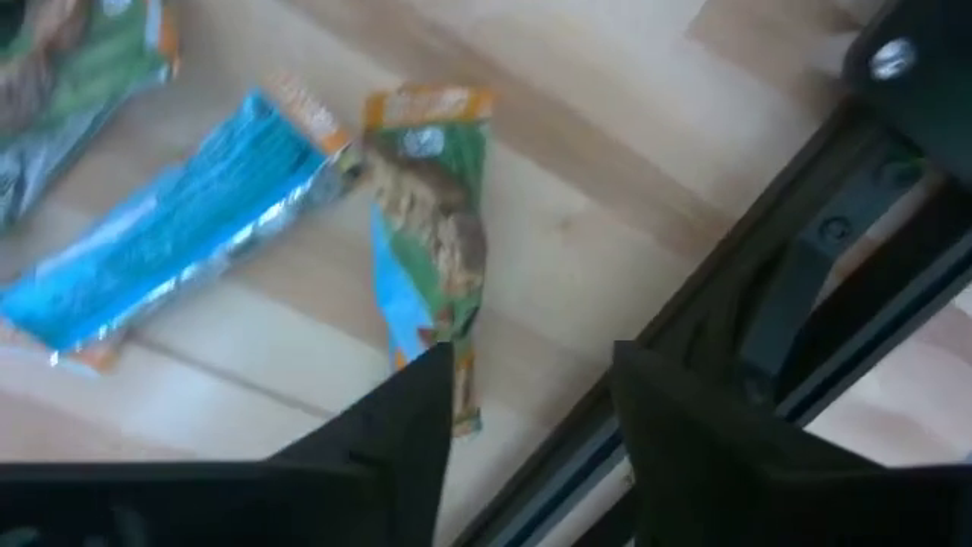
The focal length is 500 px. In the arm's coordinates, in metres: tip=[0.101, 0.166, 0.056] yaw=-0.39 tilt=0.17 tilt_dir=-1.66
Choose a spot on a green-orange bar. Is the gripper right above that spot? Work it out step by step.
Green-orange bar: pixel (433, 228)
Where the gripper would land: (508, 228)
Gap right in the image ~ -0.024 m
Gap up in the image ~ 0.013 m
Image right, in the arm's axes = (cos(yaw), sin(yaw)) = (cos(-0.39), sin(-0.39)) = (0.925, -0.380)
Image up, in the arm's axes = (-sin(yaw), cos(yaw)) = (0.380, 0.925)
Move = gap right * image right + gap up * image up = -0.024 * (0.925, -0.380) + 0.013 * (0.380, 0.925) = (-0.017, 0.021) m
Goal = tip + move = (0.101, 0.166) + (-0.017, 0.021) = (0.084, 0.187) m
Length of the move = sqrt((-0.017)**2 + 0.021**2) = 0.027 m
Lined up (within 0.02 m)? 0.027 >= 0.02, so no
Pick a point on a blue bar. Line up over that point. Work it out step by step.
Blue bar: pixel (167, 228)
Where the gripper would land: (508, 228)
Gap right in the image ~ -0.102 m
Gap up in the image ~ 0.011 m
Image right, in the arm's axes = (cos(yaw), sin(yaw)) = (cos(-0.39), sin(-0.39)) = (0.925, -0.380)
Image up, in the arm's axes = (-sin(yaw), cos(yaw)) = (0.380, 0.925)
Move = gap right * image right + gap up * image up = -0.102 * (0.925, -0.380) + 0.011 * (0.380, 0.925) = (-0.090, 0.049) m
Goal = tip + move = (0.101, 0.166) + (-0.090, 0.049) = (0.011, 0.215) m
Length of the move = sqrt((-0.090)**2 + 0.049**2) = 0.102 m
Lined up before moving (within 0.02 m)? 0.102 >= 0.02, so no
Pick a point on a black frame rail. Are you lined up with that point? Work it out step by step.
Black frame rail: pixel (790, 289)
Where the gripper would land: (508, 228)
Gap right in the image ~ 0.068 m
Gap up in the image ~ 0.004 m
Image right, in the arm's axes = (cos(yaw), sin(yaw)) = (cos(-0.39), sin(-0.39)) = (0.925, -0.380)
Image up, in the arm's axes = (-sin(yaw), cos(yaw)) = (0.380, 0.925)
Move = gap right * image right + gap up * image up = 0.068 * (0.925, -0.380) + 0.004 * (0.380, 0.925) = (0.064, -0.022) m
Goal = tip + move = (0.101, 0.166) + (0.064, -0.022) = (0.165, 0.144) m
Length of the move = sqrt(0.064**2 + (-0.022)**2) = 0.068 m
Lined up (within 0.02 m)? 0.068 >= 0.02, so no
